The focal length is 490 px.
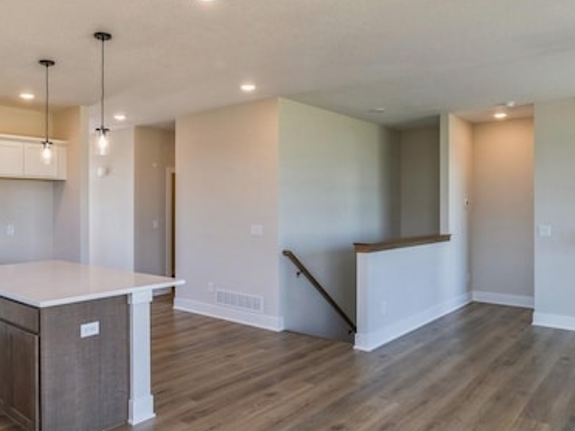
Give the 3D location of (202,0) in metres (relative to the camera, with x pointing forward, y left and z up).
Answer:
(3.01, 0.54, 1.34)

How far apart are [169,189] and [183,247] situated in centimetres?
184

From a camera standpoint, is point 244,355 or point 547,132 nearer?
point 244,355

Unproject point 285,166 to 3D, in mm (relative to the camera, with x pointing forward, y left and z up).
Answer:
(5868, 39, 583)

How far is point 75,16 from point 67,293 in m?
1.86

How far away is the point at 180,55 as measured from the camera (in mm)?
4033

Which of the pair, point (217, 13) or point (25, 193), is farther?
point (25, 193)

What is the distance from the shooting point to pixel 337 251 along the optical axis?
22.3 ft

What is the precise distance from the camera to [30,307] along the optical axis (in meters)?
2.77

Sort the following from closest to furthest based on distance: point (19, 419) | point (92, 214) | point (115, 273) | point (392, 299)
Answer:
point (19, 419), point (115, 273), point (392, 299), point (92, 214)

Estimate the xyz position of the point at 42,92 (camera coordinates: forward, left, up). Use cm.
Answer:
(511, 270, 135)

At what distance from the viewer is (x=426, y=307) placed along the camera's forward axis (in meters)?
6.36

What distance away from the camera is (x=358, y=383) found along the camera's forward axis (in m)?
4.07

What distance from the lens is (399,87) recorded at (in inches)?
215

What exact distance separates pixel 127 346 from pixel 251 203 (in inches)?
120

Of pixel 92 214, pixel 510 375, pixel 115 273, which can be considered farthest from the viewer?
pixel 92 214

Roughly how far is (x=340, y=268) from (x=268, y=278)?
130 cm

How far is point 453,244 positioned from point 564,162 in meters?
1.75

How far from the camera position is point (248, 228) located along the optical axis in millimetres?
5998

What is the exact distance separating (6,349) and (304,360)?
2637mm

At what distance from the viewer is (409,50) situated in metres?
4.15

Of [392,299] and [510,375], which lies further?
[392,299]

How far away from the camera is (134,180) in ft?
24.9
